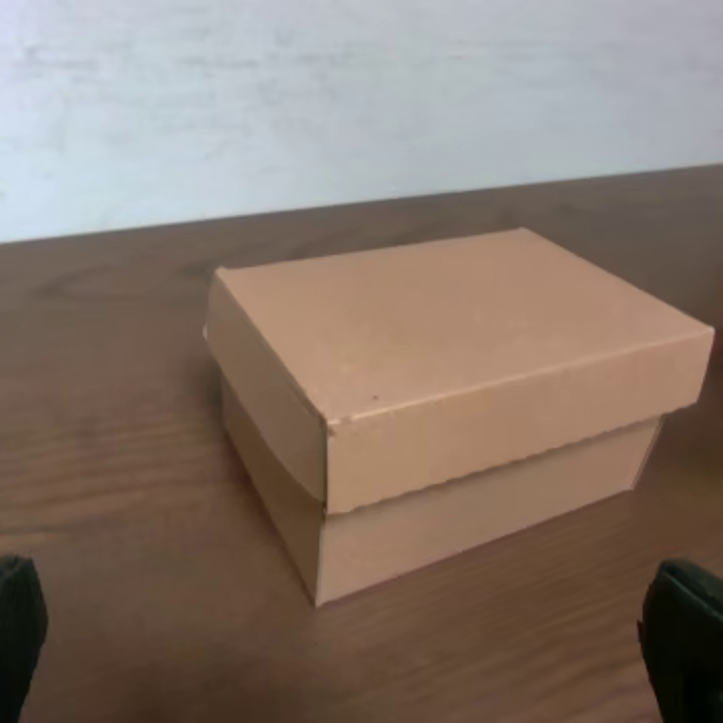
How far is the box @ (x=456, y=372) beyond where the jaws currently end, along the gripper axis?
6.1 inches

Estimate the left/right move needed to align the gripper with the box.
1.8 inches right

